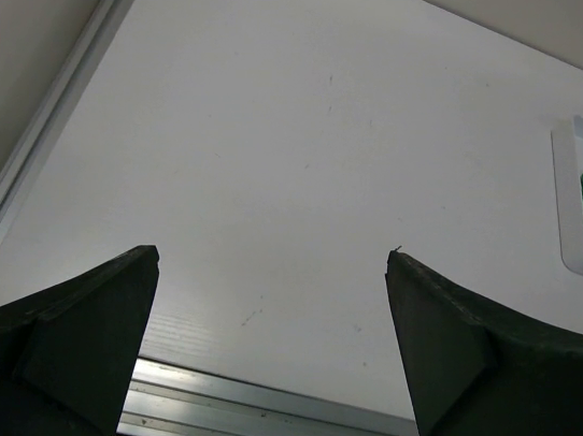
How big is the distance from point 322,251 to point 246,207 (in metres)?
0.105

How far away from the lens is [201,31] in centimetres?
58.7

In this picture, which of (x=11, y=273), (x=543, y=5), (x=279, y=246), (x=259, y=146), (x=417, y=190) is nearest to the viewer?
(x=11, y=273)

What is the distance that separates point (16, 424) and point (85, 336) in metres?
0.025

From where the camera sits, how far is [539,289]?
0.589m

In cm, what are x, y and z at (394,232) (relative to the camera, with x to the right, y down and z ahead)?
(13.4, 1.9, 55.4)

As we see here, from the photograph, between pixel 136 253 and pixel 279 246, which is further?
pixel 279 246

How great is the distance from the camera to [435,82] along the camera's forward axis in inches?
27.02

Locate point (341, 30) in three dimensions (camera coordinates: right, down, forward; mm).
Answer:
(80, -300, 669)

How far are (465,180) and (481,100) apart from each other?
0.568 feet

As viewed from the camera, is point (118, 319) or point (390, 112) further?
point (390, 112)

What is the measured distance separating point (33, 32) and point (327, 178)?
38.4cm

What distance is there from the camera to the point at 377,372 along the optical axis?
0.479 meters

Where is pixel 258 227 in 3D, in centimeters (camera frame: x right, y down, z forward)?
(-3.9, 1.1, 50.2)

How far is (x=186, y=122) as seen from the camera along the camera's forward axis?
526 mm

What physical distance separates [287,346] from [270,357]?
2.2cm

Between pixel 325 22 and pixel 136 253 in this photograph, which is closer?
pixel 136 253

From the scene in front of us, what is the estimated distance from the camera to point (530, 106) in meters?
0.734

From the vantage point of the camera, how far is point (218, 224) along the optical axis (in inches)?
19.24

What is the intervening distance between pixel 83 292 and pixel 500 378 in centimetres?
8.8

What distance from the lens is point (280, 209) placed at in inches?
20.41

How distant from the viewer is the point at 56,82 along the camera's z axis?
1.692ft

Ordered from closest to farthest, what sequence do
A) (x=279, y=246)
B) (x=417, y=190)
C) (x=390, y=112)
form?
(x=279, y=246) < (x=417, y=190) < (x=390, y=112)
